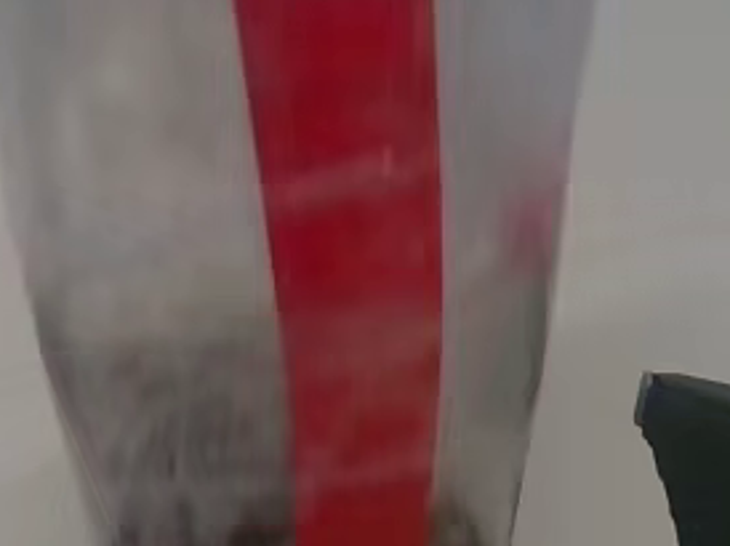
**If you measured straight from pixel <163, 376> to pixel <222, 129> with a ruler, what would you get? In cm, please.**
2.3 cm

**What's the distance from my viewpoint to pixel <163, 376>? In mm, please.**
89 mm

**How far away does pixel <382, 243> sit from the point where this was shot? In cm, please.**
8.6 cm

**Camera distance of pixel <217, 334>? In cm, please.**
8.8 cm

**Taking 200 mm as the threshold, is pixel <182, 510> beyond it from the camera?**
nope

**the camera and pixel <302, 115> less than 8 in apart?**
yep

